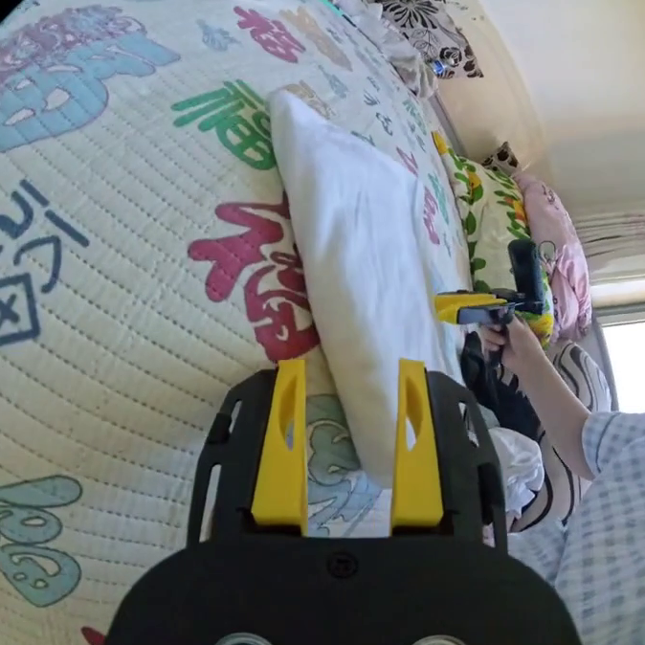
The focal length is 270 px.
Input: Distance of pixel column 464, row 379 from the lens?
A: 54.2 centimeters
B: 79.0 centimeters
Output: A: 54.2 centimeters
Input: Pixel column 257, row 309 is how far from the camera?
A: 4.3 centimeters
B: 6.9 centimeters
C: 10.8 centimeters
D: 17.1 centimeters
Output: D: 17.1 centimeters
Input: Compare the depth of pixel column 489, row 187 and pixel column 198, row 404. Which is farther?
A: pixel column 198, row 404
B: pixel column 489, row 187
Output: B: pixel column 489, row 187
